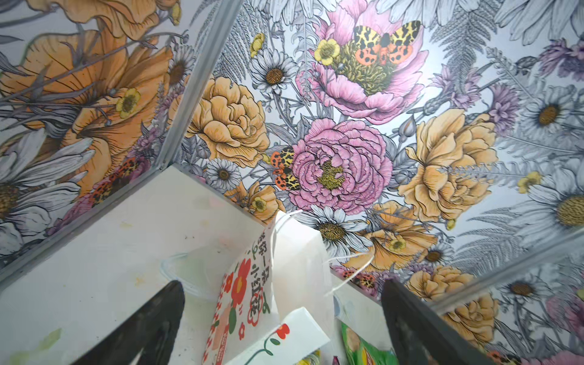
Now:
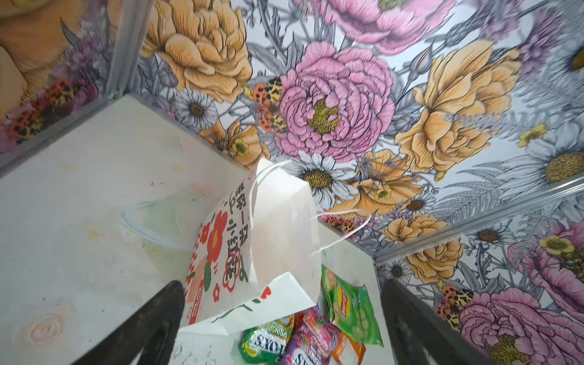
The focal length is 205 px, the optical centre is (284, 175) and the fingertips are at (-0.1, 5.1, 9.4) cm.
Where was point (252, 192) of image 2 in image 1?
[272, 238]
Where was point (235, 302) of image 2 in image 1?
[259, 336]
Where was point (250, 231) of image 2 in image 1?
[271, 270]
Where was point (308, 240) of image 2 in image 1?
[322, 283]
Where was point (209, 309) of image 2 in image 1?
[234, 349]
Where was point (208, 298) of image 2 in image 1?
[234, 339]
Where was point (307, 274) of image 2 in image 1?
[322, 315]
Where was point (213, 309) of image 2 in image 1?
[238, 347]
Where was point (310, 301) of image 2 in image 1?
[325, 337]
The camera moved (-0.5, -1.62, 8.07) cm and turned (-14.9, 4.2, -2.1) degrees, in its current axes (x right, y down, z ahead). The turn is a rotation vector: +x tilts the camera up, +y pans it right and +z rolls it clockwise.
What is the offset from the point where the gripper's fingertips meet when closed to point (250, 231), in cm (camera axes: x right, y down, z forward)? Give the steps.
In image 1: (271, 270)
Lens distortion: small, but non-square pixels can throw off triangulation
Depth by eye: about 26.5 cm
Right of the camera: about -4.4 cm
Down from the camera: about 6.7 cm
From the fingertips = (right, down, depth) - fingertips = (-4.4, 6.7, 26.5) - (-0.1, 5.1, 9.4) = (-4.3, 1.6, 17.1) cm
Between the fingers? no
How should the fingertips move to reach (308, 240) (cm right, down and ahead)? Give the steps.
In image 1: (322, 283)
Lens distortion: small, but non-square pixels can throw off triangulation
Depth by eye: about 35.1 cm
Right of the camera: about 4.1 cm
Down from the camera: about 10.3 cm
From the fingertips = (right, down, depth) - fingertips = (4.1, 10.3, 35.1) - (-0.1, 5.1, 9.4) = (4.2, 5.2, 25.7) cm
Between the fingers? no
